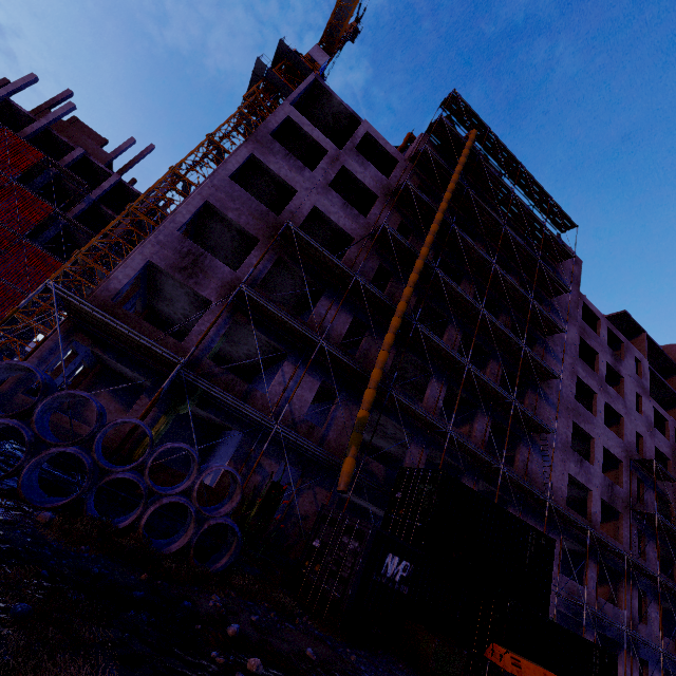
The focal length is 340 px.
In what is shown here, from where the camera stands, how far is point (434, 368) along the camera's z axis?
19.7m

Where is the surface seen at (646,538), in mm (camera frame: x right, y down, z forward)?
(23737, 15378, 25969)

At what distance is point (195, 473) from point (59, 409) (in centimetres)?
1397

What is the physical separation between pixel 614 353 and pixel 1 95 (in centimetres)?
6423

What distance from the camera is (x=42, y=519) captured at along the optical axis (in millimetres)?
6184

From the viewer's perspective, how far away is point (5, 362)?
7156 millimetres

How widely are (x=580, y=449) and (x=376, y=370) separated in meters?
25.7

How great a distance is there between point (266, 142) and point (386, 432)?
702 inches

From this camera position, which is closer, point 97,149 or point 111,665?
point 111,665

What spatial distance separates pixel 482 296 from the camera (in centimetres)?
2498

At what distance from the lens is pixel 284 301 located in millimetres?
21078

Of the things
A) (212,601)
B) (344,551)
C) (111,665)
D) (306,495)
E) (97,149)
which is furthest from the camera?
(97,149)

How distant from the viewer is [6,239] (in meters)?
29.4

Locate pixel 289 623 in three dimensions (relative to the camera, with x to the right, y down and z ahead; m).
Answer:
(-1.05, 6.26, 7.41)

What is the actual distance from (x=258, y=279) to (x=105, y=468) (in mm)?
10019

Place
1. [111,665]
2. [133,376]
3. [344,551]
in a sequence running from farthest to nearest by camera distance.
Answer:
[133,376] → [344,551] → [111,665]

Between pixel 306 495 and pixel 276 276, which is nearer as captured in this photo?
pixel 306 495

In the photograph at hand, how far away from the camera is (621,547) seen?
24.1 meters

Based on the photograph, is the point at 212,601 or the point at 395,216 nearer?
the point at 212,601

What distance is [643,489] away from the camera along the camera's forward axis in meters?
27.6

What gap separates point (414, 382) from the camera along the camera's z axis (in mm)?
22844

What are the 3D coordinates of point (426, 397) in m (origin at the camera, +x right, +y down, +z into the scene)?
(4.95, 3.35, 18.95)

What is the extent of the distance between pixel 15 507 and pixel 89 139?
49.8m
